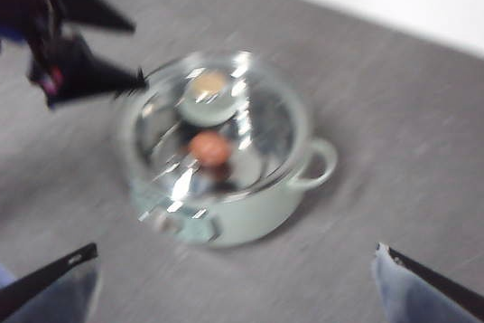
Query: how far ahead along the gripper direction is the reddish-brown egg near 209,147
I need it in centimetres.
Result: About 39.1 cm
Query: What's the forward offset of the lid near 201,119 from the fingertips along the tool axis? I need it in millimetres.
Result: About 339 mm
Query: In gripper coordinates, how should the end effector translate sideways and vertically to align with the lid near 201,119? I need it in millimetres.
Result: Left: 41 mm; down: 36 mm
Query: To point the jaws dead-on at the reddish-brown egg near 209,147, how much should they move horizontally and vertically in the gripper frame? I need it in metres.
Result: Left: 0.036 m; down: 0.085 m
